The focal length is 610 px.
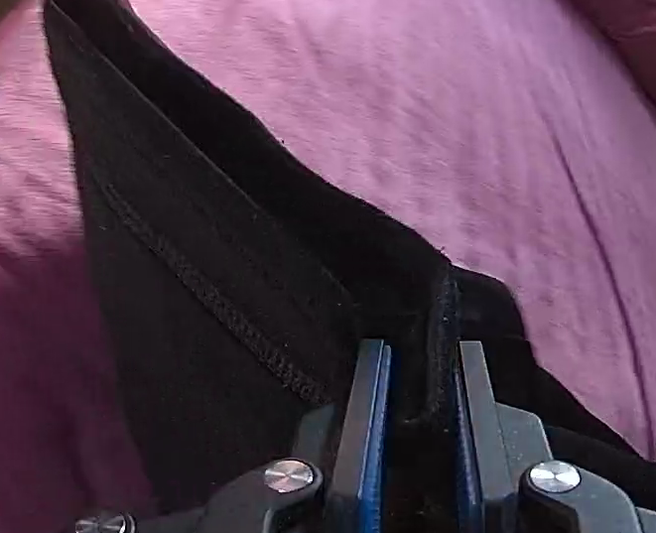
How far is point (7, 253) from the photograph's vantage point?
0.195 m

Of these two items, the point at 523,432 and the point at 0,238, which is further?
the point at 0,238

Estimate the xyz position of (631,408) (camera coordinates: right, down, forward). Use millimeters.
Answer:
(269, 136, 495)

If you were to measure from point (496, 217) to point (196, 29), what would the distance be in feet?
0.881

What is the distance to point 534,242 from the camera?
49.2 cm

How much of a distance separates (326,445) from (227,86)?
0.276 m

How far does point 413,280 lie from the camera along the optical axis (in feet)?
0.431

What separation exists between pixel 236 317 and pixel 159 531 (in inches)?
2.79

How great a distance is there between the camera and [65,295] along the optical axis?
0.677 feet

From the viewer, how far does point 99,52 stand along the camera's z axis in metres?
0.145

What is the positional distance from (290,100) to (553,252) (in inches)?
11.16

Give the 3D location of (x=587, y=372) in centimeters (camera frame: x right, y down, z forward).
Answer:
(20.7, 9.1, 46.1)

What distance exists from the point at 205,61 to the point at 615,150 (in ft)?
2.281

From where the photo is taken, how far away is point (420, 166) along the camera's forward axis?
1.379ft

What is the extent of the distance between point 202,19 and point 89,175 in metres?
0.220

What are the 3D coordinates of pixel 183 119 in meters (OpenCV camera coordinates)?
(-0.035, -0.034, 0.141)

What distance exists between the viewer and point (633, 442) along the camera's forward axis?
18.62 inches

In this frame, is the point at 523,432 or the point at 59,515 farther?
the point at 59,515

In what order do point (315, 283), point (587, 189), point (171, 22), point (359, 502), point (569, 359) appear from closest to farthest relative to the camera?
point (359, 502) → point (315, 283) → point (171, 22) → point (569, 359) → point (587, 189)

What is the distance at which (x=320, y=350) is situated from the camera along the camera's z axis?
137 mm

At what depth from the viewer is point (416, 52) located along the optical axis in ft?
1.619

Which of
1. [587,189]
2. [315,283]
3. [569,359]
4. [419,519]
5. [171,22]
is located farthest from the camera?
[587,189]
